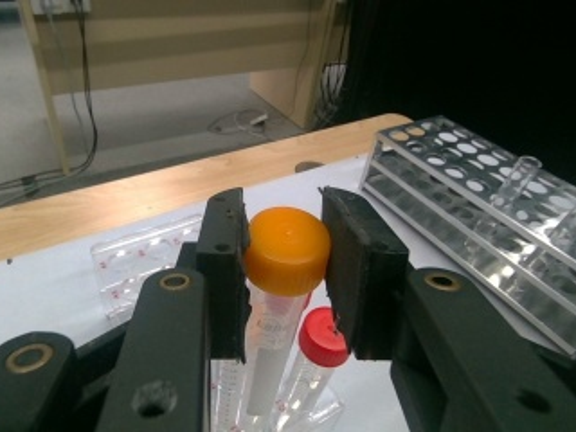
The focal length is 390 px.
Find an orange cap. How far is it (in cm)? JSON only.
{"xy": [288, 249], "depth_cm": 9.6}
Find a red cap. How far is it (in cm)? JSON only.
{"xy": [321, 339], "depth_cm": 14.5}
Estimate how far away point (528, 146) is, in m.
0.940
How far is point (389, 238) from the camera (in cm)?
8.0
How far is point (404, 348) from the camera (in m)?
0.076
